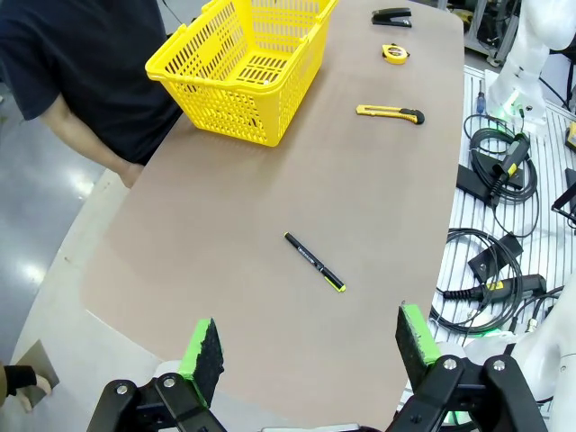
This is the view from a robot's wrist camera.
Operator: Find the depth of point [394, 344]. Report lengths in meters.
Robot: 0.452 m
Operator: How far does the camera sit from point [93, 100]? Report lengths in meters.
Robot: 0.613 m
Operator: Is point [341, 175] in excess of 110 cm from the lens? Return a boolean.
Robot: false
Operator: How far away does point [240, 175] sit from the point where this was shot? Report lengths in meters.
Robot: 0.600 m
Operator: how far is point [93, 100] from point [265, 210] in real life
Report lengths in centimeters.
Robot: 47.7 cm
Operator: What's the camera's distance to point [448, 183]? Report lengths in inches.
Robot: 22.2 in
